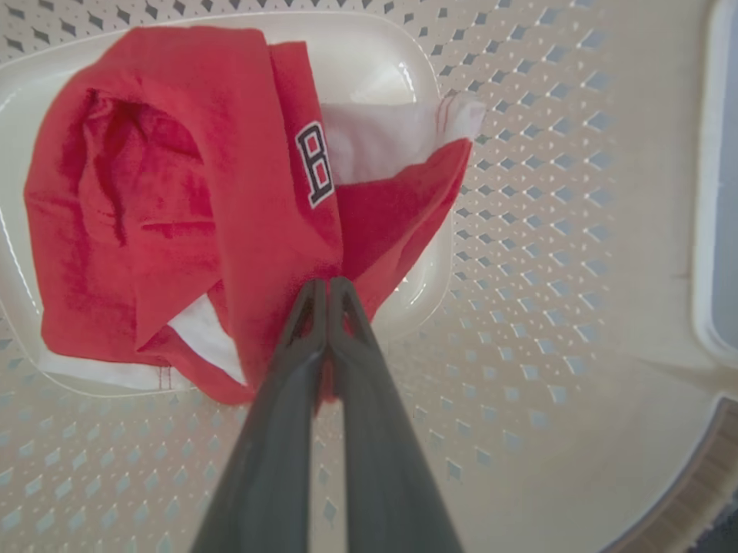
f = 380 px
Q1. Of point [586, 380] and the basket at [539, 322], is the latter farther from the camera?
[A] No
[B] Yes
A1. [B]

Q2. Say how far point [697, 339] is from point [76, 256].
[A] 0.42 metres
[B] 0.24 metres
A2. [B]

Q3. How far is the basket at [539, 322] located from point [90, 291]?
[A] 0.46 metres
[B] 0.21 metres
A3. [B]

